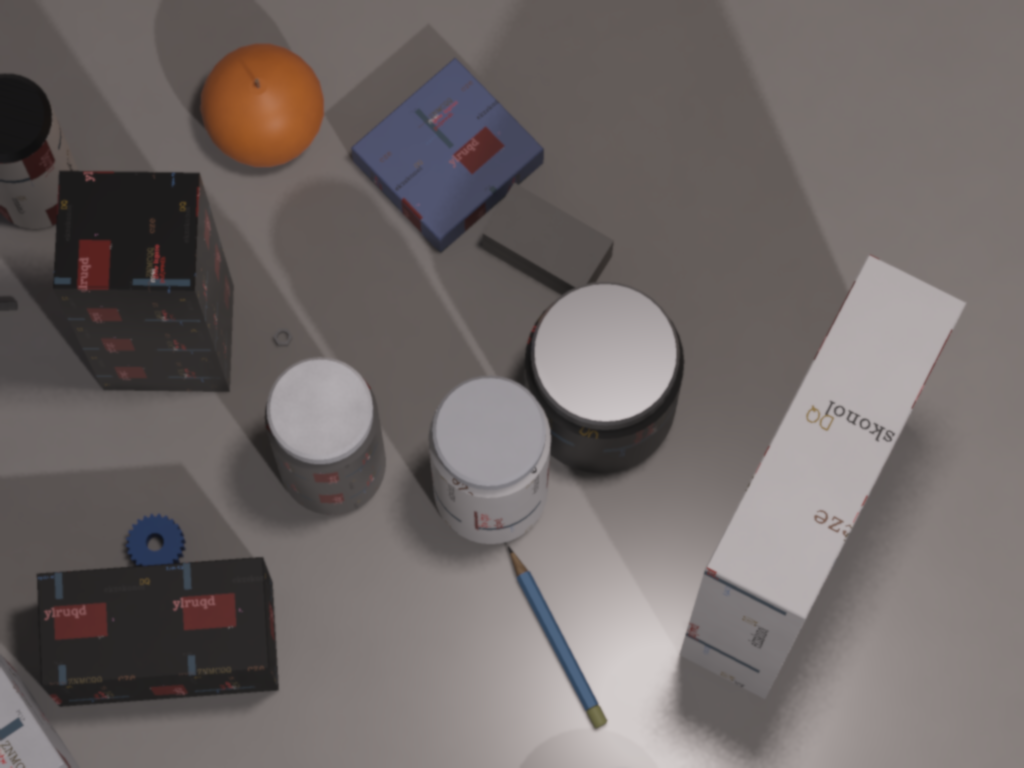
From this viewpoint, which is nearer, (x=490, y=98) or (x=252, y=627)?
(x=252, y=627)

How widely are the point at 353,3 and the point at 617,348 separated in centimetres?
31.2

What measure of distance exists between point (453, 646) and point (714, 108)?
1.187 ft

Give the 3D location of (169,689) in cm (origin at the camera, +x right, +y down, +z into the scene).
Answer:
(-19.3, 17.2, 183.4)

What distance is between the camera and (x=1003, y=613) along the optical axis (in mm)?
1879

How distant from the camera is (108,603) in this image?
1.802 meters

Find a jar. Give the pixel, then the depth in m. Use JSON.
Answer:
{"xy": [326, 435], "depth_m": 1.760}

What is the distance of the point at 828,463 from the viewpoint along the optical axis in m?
1.631

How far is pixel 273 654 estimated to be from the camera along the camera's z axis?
183.9 cm

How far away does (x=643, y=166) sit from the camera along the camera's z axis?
194.6 centimetres

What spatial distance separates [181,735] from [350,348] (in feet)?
0.812

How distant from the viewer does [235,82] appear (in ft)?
6.200

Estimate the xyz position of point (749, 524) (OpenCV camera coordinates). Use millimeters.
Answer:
(118, 70, 1623)

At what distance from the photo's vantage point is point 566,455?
1.871m

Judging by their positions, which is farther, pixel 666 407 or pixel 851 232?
pixel 851 232

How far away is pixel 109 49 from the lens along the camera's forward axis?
1.964 meters

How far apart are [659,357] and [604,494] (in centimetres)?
12.8
